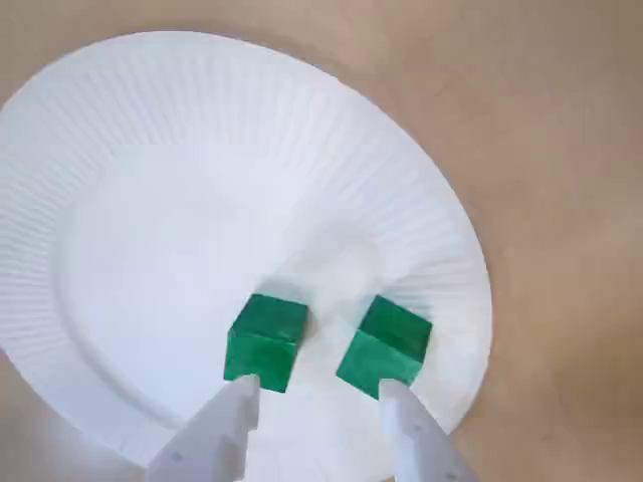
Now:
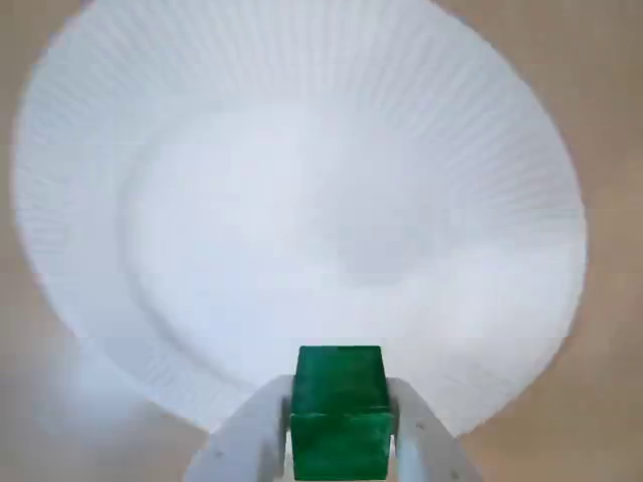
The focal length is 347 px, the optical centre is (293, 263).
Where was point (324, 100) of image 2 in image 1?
[255, 143]
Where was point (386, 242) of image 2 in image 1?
[349, 273]
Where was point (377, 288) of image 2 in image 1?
[349, 320]
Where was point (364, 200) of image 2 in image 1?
[317, 233]
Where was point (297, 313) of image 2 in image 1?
hidden
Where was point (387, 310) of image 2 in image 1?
hidden
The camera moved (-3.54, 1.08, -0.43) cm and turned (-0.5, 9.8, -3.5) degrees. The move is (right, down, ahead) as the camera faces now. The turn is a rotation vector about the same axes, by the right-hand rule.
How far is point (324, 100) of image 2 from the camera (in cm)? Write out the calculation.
Match in image 1: (255, 143)
Lens distortion: small
Without the rotation = (255, 143) rotated by (0.5, -9.8, 3.5) degrees = (201, 132)
Disparity in x = 201 - 324 = -123 px
Pixels from centre = 201 - 293 = -92 px
Depth = (focal length · move right - pixels from centre · move ahead) / disparity = (347 · (-3.54) - (-92) · (-0.43)) / (-123) = (-1228.38 - 39.56) / (-123) = -1267.94 / (-123) = 10.3 cm
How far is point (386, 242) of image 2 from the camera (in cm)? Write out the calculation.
Match in image 1: (349, 273)
Lens distortion: small
Without the rotation = (349, 273) rotated by (0.5, -9.8, 3.5) degrees = (289, 271)
Disparity in x = 289 - 386 = -97 px
Pixels from centre = 289 - 293 = -4 px
Depth = (focal length · move right - pixels from centre · move ahead) / disparity = (347 · (-3.54) - (-4) · (-0.43)) / (-97) = (-1228.38 - 1.72) / (-97) = -1230.1 / (-97) = 12.7 cm
